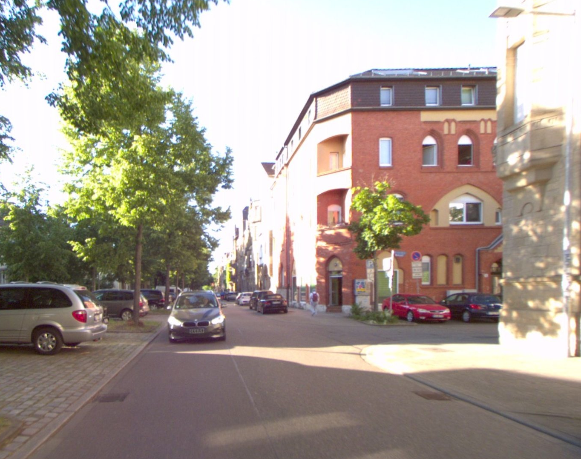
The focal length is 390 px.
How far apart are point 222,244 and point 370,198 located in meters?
11.1

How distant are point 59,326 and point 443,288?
2458 cm

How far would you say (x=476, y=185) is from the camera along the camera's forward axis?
28.9 metres

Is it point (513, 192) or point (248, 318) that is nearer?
point (513, 192)

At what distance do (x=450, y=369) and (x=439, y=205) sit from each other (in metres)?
20.7

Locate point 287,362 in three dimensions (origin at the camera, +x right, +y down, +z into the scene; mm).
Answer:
(-100, 3163, 9095)

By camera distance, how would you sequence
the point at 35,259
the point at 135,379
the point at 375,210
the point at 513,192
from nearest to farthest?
the point at 135,379
the point at 513,192
the point at 35,259
the point at 375,210

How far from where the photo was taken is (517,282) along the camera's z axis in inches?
436

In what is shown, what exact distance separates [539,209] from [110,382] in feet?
33.8

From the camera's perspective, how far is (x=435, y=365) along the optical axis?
9295 mm

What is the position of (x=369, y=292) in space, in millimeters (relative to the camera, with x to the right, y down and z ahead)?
(4649, 4056, 25990)

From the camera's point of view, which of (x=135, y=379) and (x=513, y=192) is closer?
(x=135, y=379)

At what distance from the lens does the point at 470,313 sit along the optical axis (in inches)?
835

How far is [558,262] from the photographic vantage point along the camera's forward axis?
10077 mm

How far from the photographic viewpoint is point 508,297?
11.3 m

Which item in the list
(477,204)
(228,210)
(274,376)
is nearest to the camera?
(274,376)

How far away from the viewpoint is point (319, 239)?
91.6 feet

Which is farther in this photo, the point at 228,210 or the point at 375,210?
the point at 228,210

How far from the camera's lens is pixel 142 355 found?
970cm

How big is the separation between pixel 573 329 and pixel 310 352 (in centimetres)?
552

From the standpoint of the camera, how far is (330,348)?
39.0ft

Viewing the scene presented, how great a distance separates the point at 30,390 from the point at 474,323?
20.6 m

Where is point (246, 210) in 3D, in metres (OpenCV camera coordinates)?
(-8.99, -3.56, 75.58)
